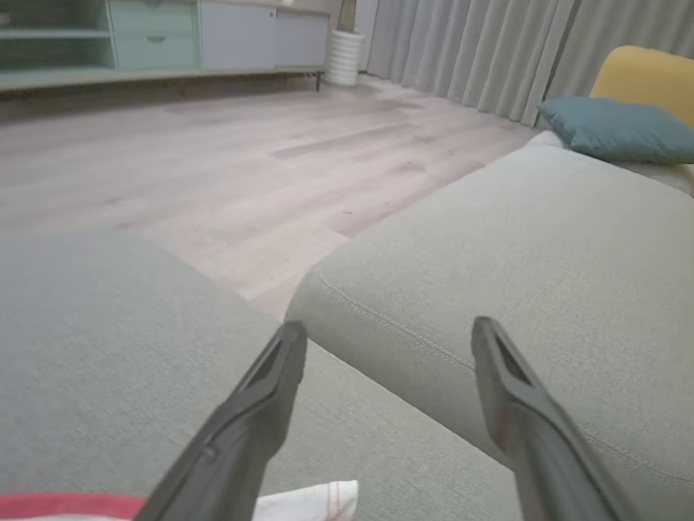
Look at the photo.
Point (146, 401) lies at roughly 30.9cm from the camera.
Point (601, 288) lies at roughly 55.8cm from the camera.
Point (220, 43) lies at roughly 233.8cm from the camera.
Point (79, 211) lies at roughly 127.4cm from the camera.
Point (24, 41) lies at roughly 177.6cm from the camera.
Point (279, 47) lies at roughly 264.1cm from the camera.
